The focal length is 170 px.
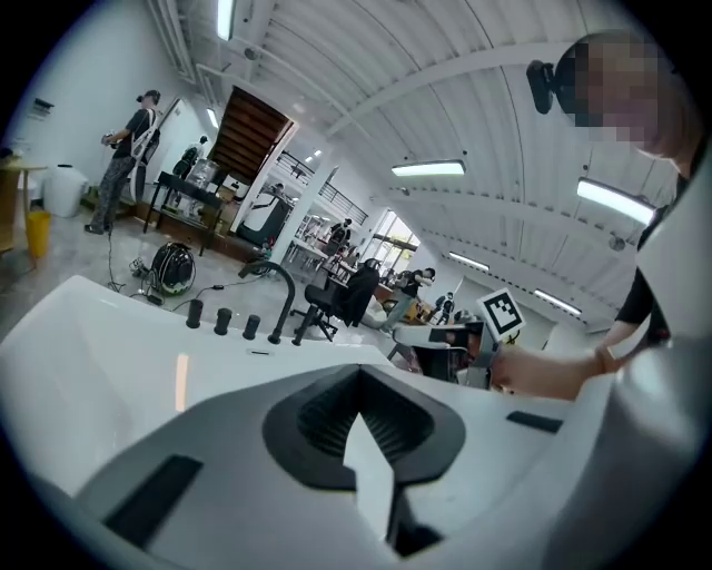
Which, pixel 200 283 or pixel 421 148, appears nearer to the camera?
pixel 200 283

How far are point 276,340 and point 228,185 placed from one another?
11.830 ft

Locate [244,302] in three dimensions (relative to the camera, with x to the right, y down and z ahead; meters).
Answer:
(-1.214, 0.235, 1.618)

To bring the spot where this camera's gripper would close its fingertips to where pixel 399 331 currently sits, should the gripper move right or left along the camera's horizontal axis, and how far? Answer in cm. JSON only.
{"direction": "right", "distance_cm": 5.5}

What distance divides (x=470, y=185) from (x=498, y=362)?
9.231ft

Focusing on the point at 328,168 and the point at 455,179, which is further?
the point at 328,168

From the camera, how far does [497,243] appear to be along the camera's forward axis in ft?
9.186

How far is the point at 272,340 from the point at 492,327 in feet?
2.163

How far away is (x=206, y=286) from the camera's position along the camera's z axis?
1.400 m

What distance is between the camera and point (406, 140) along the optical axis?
190.6 cm

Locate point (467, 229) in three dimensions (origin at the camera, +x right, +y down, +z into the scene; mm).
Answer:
(2404, -1096, 3158)

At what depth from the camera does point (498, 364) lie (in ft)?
0.554

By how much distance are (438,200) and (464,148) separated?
112.3 centimetres

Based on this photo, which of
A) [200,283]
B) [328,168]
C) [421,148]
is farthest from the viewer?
[328,168]

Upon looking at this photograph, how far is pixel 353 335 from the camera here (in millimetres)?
2436

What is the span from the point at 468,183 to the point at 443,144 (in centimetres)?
71.8

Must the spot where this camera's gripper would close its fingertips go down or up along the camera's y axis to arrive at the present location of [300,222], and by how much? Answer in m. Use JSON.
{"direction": "up", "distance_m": 1.092}

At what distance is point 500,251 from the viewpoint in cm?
296.8

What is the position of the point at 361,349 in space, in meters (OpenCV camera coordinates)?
(0.027, 0.392, 0.919)

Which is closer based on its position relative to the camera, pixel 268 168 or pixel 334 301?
pixel 334 301

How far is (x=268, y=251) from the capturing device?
2.787 meters

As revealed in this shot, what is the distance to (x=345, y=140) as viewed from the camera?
2.570m

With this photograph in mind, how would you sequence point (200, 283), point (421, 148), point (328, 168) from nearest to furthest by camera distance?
point (200, 283), point (421, 148), point (328, 168)

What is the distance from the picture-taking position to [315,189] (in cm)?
277.7

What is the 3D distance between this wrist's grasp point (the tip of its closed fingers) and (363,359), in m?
0.825

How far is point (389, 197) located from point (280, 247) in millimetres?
2537

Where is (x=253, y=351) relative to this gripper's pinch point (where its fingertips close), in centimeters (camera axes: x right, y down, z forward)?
(-36.4, 19.1, 39.2)
